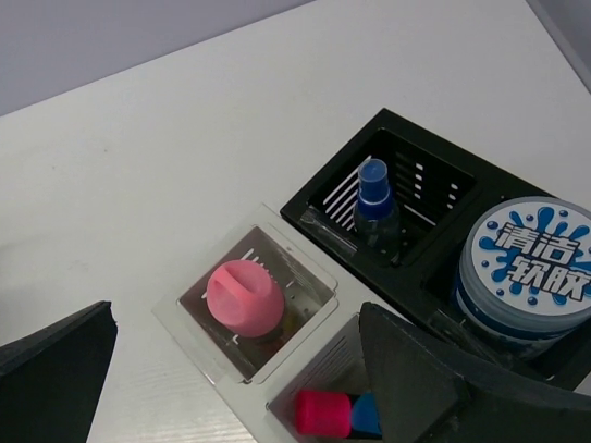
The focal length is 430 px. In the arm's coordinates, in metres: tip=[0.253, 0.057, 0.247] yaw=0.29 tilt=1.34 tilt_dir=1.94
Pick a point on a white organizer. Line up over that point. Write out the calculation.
White organizer: at (328, 359)
Spot straight below the gripper: (305, 373)
Offset right in the picture ≈ 0.011 m
Offset up in the picture ≈ 0.010 m
Picture right, in the arm's axes = (cos(yaw), sin(yaw)) = (cos(0.29), sin(0.29)) = (0.958, 0.286)
Picture up, in the arm's axes = (-sin(yaw), cos(yaw)) = (-0.286, 0.958)
Move = offset right * picture right + offset up * picture up = 0.011 * (0.958, 0.286) + 0.010 * (-0.286, 0.958) = (0.008, 0.013) m
Goal = tip + move = (0.253, 0.057) + (0.008, 0.013) = (0.261, 0.070) m
Distance to move = sqrt(0.008^2 + 0.013^2) = 0.015 m
Already lined up (within 0.02 m)? 0.015 < 0.02, so yes
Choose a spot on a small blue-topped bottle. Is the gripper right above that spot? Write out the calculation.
Small blue-topped bottle: at (377, 212)
Spot straight below the gripper: (305, 373)
Offset right in the picture ≈ 0.051 m
Offset up in the picture ≈ 0.098 m
Picture right, in the arm's axes = (cos(yaw), sin(yaw)) = (cos(0.29), sin(0.29)) = (0.958, 0.286)
Picture up, in the arm's axes = (-sin(yaw), cos(yaw)) = (-0.286, 0.958)
Move = offset right * picture right + offset up * picture up = 0.051 * (0.958, 0.286) + 0.098 * (-0.286, 0.958) = (0.021, 0.108) m
Goal = tip + move = (0.253, 0.057) + (0.021, 0.108) = (0.274, 0.165) m
Distance to move = sqrt(0.021^2 + 0.108^2) = 0.110 m
Lined up (within 0.02 m)? 0.110 >= 0.02, so no
